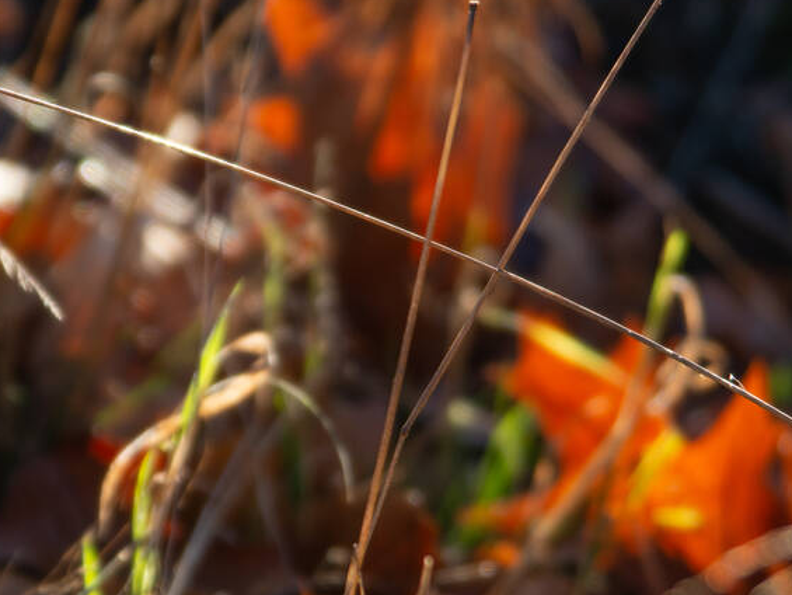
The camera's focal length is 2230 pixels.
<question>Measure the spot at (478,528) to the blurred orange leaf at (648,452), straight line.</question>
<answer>5.1 cm</answer>
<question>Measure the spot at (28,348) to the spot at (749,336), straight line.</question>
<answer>28.8 cm</answer>
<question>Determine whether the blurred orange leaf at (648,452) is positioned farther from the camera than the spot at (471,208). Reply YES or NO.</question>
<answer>NO</answer>
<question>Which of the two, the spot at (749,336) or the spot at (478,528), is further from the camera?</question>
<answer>the spot at (749,336)</answer>
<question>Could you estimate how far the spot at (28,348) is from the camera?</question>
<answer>65.1 cm</answer>
